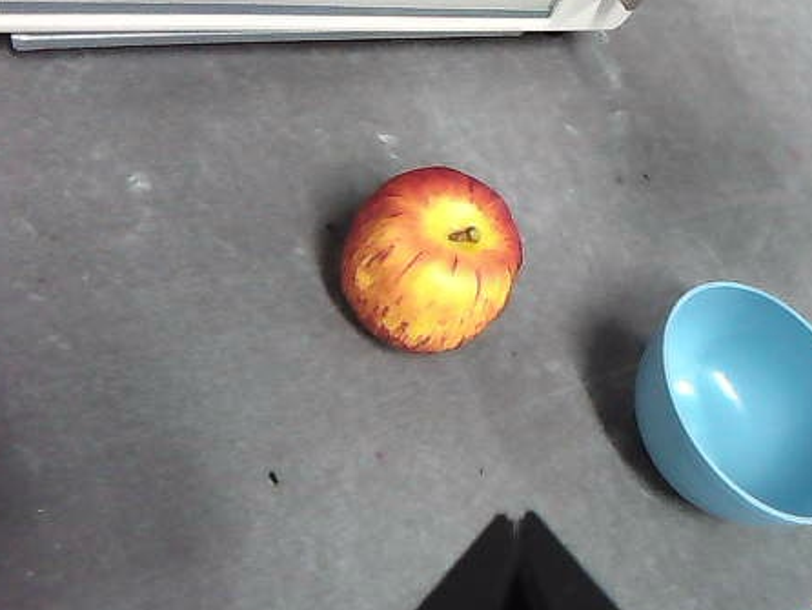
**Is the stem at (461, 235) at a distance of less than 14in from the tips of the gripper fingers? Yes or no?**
Yes

